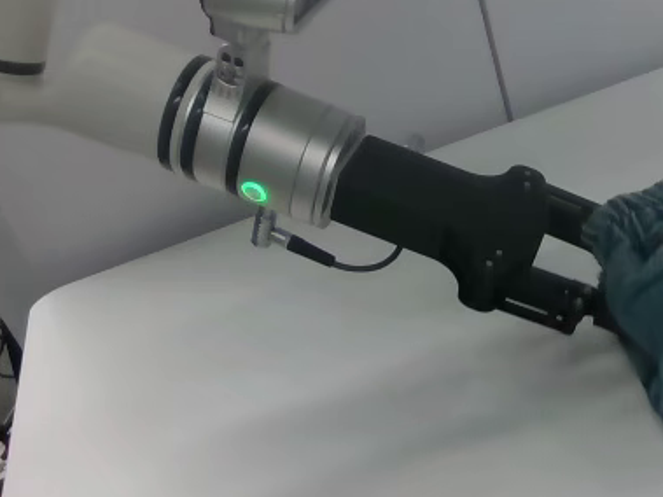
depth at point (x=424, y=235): 45 centimetres.
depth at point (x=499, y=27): 77 centimetres.
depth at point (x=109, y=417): 59 centimetres.
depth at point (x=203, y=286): 71 centimetres.
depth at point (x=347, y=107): 78 centimetres.
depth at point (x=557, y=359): 49 centimetres.
